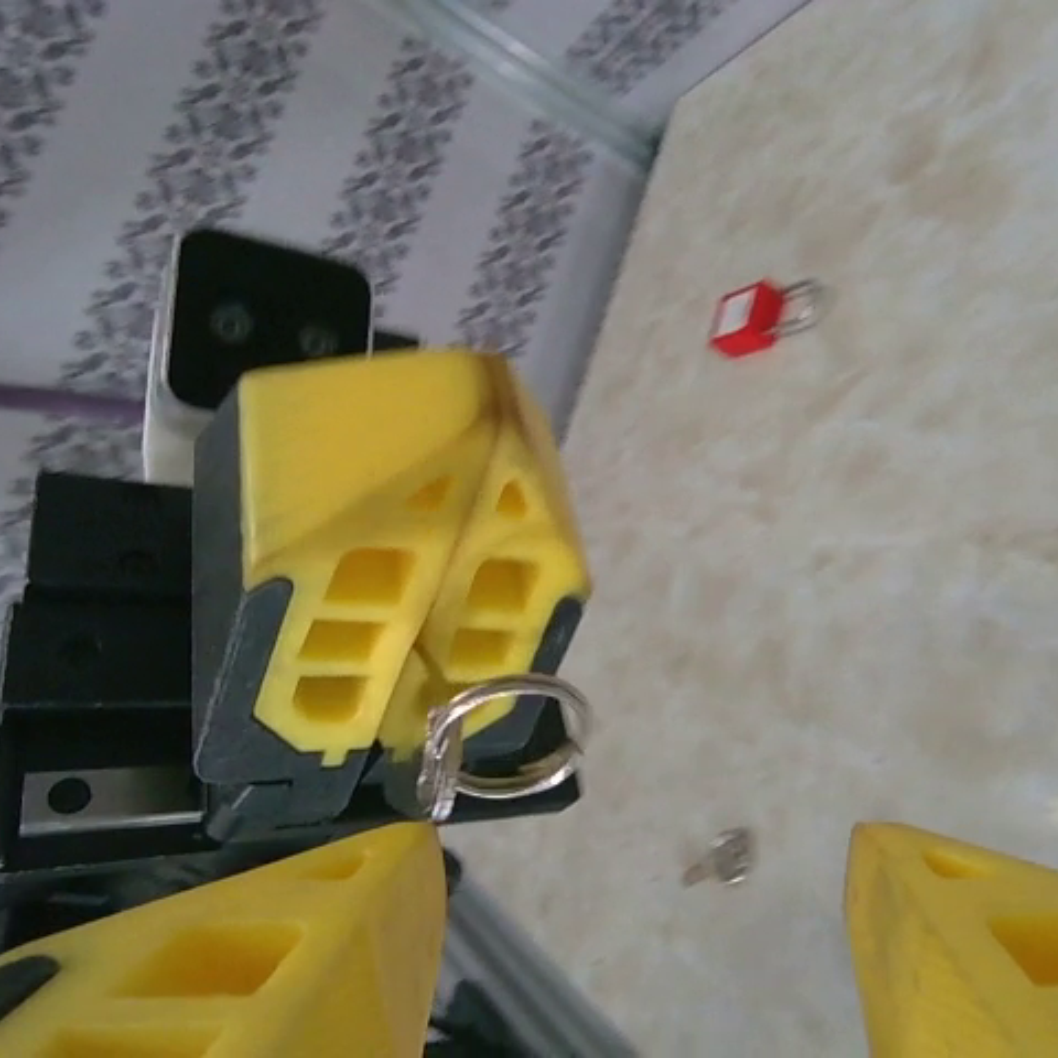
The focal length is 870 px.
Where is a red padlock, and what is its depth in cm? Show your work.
Position in the image: (750, 320)
Edges: (711, 334), (818, 293)
Apparent size = √((818 - 711)² + (334 - 293)²) = 115 px
Actual size ≈ 7.3 cm
Distance = focal length · actual size / apparent size = 870 · 7.3 / 115 = 55.2 cm
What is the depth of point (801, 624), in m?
0.44
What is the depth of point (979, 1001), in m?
0.06
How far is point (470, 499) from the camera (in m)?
0.12
